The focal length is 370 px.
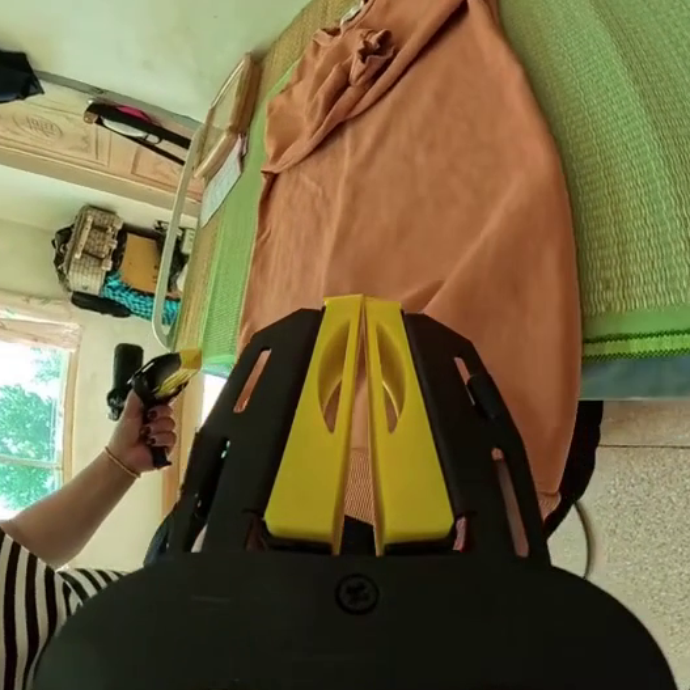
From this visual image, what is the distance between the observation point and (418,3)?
1.152 feet

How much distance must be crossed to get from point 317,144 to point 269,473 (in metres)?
0.550

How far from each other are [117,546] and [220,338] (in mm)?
3170

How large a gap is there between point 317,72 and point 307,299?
0.383m

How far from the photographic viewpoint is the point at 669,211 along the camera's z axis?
0.159m

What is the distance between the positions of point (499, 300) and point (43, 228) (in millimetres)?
3546

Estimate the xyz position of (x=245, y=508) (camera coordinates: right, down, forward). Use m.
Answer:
(-0.019, 0.031, 0.065)

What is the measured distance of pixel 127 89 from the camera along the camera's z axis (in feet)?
3.514

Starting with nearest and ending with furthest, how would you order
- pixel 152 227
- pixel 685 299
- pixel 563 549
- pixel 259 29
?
pixel 685 299
pixel 563 549
pixel 259 29
pixel 152 227

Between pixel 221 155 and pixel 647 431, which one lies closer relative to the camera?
pixel 647 431

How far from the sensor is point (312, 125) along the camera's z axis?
0.478 metres

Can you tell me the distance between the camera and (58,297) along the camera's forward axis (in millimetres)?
2501

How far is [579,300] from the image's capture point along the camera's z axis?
20.0 centimetres

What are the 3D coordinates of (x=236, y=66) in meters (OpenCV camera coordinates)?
(-0.378, -0.916, 0.970)

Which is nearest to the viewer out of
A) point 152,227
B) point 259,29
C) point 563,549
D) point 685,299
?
point 685,299

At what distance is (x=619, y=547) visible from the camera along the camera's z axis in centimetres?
53.2

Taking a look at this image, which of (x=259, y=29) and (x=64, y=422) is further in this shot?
(x=64, y=422)

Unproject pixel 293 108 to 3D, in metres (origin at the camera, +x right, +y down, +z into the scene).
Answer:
(-0.103, -0.448, 0.603)

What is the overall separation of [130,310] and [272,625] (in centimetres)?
316.3

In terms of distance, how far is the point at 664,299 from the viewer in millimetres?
162

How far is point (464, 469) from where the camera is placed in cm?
7.0

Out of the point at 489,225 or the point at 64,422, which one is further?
the point at 64,422

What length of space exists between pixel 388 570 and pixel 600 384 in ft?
0.792
